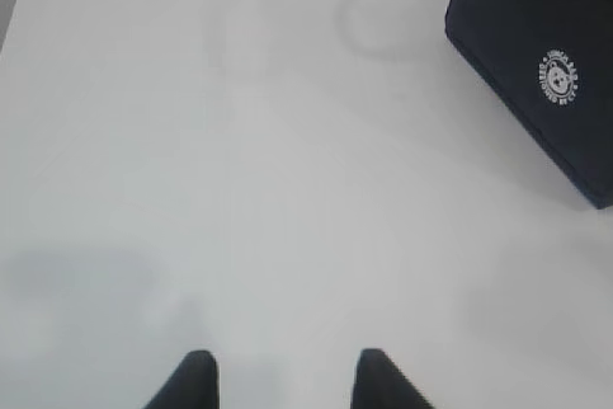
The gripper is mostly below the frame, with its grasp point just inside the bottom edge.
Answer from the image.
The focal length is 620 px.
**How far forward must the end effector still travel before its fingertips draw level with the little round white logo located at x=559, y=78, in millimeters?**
roughly 308 millimeters

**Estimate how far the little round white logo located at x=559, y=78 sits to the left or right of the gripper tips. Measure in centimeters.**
17.8 centimeters to the right

